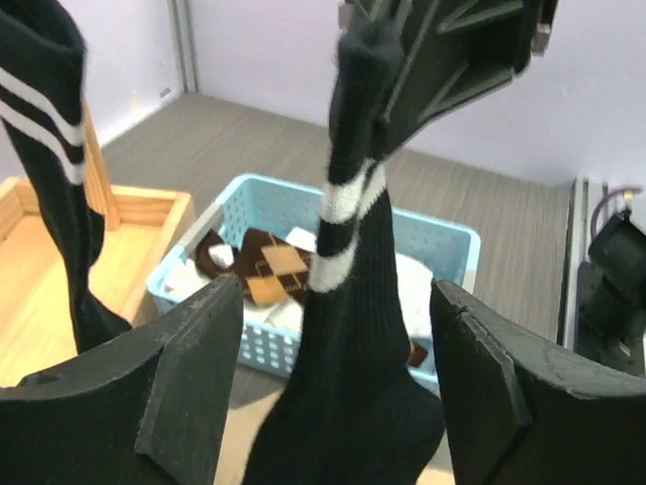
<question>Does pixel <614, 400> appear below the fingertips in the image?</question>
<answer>yes</answer>
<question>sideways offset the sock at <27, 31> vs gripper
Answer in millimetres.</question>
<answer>88 mm left</answer>
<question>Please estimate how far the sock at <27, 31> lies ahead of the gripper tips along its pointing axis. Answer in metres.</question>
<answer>around 0.051 m</answer>
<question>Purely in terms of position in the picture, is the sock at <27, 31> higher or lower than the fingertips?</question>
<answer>higher</answer>
